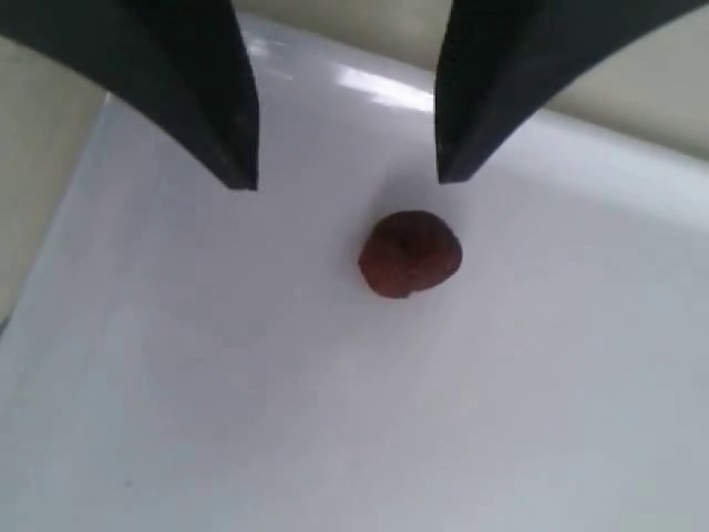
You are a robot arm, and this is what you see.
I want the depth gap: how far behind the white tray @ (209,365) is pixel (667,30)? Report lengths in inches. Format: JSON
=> {"answer_in": 2}
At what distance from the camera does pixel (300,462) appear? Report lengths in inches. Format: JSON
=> {"answer_in": 6}
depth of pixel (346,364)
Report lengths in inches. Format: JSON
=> {"answer_in": 6}
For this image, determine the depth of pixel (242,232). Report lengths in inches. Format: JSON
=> {"answer_in": 6}
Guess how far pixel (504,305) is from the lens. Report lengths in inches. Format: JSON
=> {"answer_in": 7}
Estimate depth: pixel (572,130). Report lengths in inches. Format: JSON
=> {"answer_in": 7}
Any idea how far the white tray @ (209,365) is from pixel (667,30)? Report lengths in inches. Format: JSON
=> {"answer_in": 8}
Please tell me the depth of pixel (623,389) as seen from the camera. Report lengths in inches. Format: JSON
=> {"answer_in": 7}
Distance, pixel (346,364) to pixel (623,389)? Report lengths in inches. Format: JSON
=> {"answer_in": 3}
